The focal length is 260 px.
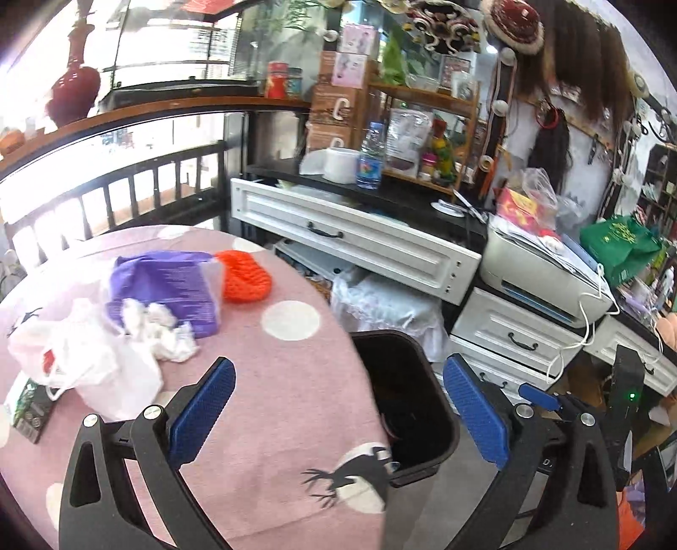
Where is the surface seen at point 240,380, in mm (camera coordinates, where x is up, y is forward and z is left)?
(-94, 229, 97)

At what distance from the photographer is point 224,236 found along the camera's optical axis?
0.448m

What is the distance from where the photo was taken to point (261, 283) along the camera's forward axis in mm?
316

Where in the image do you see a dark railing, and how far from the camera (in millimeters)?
(127,199), 893 millimeters

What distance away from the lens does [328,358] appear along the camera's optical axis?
0.268 m

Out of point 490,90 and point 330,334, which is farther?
point 490,90

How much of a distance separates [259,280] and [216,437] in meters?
0.195

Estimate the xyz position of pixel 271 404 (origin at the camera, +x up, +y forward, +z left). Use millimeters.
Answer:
(-110, 215, 63)

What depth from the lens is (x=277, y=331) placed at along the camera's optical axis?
28.9 cm

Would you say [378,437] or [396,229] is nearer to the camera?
[378,437]

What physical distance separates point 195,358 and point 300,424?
0.430 feet

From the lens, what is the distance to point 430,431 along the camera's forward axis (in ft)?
1.397

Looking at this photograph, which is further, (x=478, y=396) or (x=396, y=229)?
(x=396, y=229)

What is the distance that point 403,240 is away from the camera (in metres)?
0.599

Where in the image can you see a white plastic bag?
(85,360)

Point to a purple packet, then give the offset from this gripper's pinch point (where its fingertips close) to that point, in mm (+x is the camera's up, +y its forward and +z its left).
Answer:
[169, 284], offset (35, 95, 174)

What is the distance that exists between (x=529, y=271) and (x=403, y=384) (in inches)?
15.51

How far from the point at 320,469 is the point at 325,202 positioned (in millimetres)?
604

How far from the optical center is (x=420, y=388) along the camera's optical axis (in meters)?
0.479

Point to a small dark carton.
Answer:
(32, 413)

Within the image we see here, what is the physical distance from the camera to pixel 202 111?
56.7cm

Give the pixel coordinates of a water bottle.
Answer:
[372,157]
